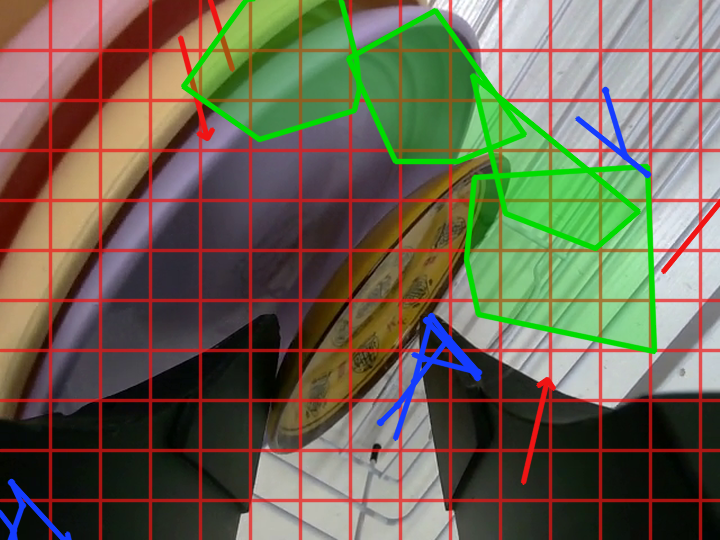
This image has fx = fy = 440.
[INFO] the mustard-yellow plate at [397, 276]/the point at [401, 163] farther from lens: The mustard-yellow plate at [397, 276].
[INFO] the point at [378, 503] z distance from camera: 307 mm.
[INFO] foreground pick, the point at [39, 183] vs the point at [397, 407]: The point at [39, 183].
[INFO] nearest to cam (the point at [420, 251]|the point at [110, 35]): The point at [110, 35].
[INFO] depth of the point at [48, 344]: 75 mm.
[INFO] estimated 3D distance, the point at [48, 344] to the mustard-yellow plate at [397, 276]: 159 mm.
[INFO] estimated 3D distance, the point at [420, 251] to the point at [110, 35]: 163 mm.
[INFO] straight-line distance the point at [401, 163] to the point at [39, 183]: 134 mm.
